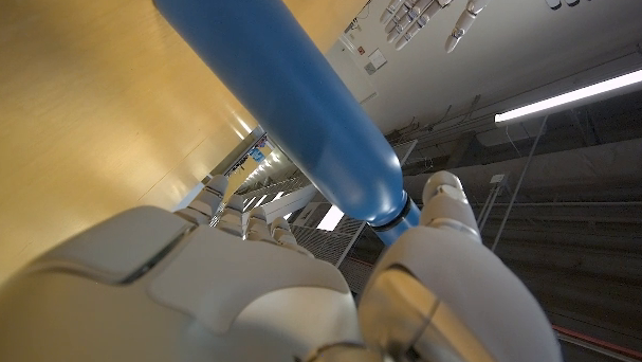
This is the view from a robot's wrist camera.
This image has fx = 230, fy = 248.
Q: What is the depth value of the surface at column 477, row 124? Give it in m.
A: ~4.641 m
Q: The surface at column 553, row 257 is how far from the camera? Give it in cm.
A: ~286.3 cm
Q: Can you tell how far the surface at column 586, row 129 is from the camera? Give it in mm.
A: ~3431 mm
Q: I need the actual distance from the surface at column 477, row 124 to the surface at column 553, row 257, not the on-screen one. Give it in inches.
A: ~100.9 in
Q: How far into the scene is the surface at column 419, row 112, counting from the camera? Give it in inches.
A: ~204.9 in
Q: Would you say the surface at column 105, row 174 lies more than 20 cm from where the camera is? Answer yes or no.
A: yes
